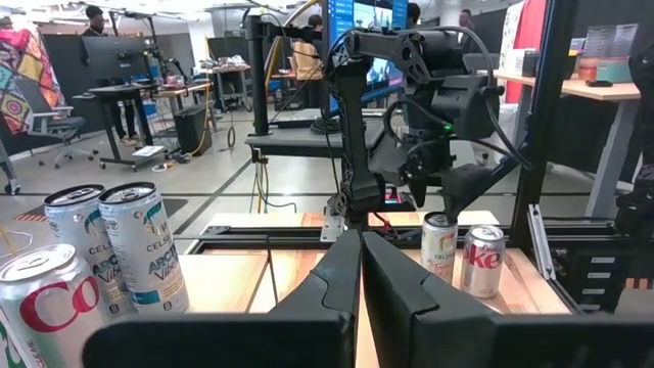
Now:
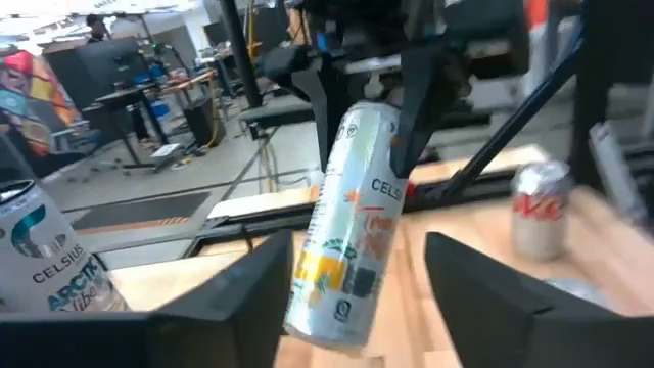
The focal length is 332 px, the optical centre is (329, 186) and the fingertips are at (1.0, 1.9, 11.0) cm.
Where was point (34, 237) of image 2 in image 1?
[154, 221]
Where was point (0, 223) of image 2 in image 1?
[141, 209]
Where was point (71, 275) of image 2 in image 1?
[165, 250]
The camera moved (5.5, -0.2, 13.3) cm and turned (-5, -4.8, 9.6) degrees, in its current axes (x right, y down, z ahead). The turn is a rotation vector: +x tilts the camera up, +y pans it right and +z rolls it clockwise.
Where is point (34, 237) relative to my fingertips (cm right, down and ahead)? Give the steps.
Same point in image 1: (154, 221)
Lens distortion: small
With the camera's turn undone = (154, 221) rotated by (5, 4.8, -9.6) degrees = (195, 216)
Disparity in x = 195 − 34 = 161 px
Pixels from centre = 195 − 329 = -134 px
Depth = (focal length × move right − pixels from centre × move ahead) / disparity = (332 × 5.5 − (-134) × 13.3) / 161 = (1826 − (-1782.2)) / 161 = 3608.2 / 161 = 22.4 cm
Right of the camera ≈ -20.2 cm
Down from the camera ≈ 3.5 cm
Offset = (right, down, depth) − fingertips = (-20.2, 3.5, 22.4) − (1.0, 1.9, 11.0) = (-21.2, 1.6, 11.4) cm
Is that point where the fingertips would close? no
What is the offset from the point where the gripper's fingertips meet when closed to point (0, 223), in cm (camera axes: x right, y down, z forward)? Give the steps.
Same point in image 1: (141, 209)
Lens distortion: small
With the camera's turn undone = (141, 209) rotated by (5, 4.8, -9.6) degrees = (181, 207)
Disparity in x = 181 − 0 = 181 px
Pixels from centre = 181 − 329 = -148 px
Depth = (focal length × move right − pixels from centre × move ahead) / disparity = (332 × 5.5 − (-148) × 13.3) / 181 = (1826 − (-1968.4)) / 181 = 3794.4 / 181 = 21.0 cm
Right of the camera ≈ -21.1 cm
Down from the camera ≈ 2.3 cm
Offset = (right, down, depth) − fingertips = (-21.1, 2.3, 21.0) − (1.0, 1.9, 11.0) = (-22.1, 0.4, 10.0) cm
Is that point where the fingertips would close? no
